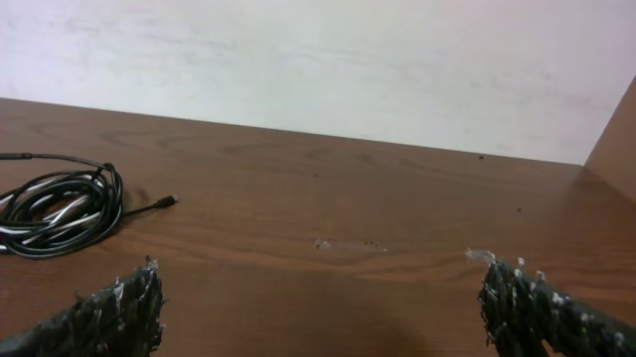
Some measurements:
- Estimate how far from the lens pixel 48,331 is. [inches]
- Close to 2.4 inches.
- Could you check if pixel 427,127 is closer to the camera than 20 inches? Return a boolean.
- false
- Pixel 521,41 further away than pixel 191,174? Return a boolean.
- true
